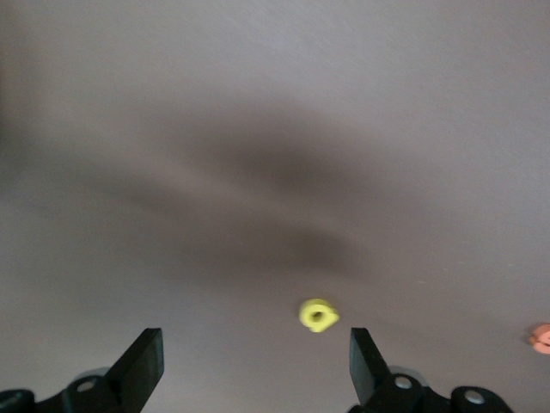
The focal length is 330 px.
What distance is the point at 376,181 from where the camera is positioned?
0.23 metres

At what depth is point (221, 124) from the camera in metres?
0.22

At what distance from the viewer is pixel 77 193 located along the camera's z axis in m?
0.24

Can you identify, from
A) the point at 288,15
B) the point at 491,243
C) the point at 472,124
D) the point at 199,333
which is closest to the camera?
the point at 288,15

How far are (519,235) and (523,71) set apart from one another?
0.12 metres

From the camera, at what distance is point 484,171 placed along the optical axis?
228mm

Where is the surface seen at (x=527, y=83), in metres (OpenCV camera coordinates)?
(0.156, -0.079, 0.206)

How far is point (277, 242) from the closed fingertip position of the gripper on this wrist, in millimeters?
96

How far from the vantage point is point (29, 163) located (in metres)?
0.23

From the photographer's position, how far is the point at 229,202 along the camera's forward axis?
24.2cm

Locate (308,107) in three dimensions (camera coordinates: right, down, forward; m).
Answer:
(0.020, -0.067, 0.215)

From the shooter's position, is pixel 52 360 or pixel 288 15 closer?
pixel 288 15

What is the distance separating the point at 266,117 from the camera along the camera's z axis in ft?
0.72

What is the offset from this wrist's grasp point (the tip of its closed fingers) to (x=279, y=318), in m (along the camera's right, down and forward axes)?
(0.012, 0.029, 0.115)

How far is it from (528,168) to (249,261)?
0.21m

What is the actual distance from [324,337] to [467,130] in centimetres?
19.5

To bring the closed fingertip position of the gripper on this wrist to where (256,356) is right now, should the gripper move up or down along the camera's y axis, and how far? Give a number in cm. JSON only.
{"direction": "down", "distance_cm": 6.8}

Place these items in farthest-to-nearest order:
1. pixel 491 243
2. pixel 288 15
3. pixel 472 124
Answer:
pixel 491 243, pixel 472 124, pixel 288 15

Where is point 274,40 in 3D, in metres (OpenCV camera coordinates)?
(-0.002, -0.103, 0.202)

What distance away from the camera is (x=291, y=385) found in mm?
309

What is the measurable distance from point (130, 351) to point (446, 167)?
216mm

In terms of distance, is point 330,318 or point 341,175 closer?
point 341,175

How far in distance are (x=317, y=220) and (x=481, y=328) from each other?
0.566ft

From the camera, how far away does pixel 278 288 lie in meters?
0.27

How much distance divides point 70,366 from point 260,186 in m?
0.25

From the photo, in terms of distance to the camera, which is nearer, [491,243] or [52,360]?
[491,243]

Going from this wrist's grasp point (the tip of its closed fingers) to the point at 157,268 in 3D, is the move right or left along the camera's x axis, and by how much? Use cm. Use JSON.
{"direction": "left", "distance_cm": 8.5}
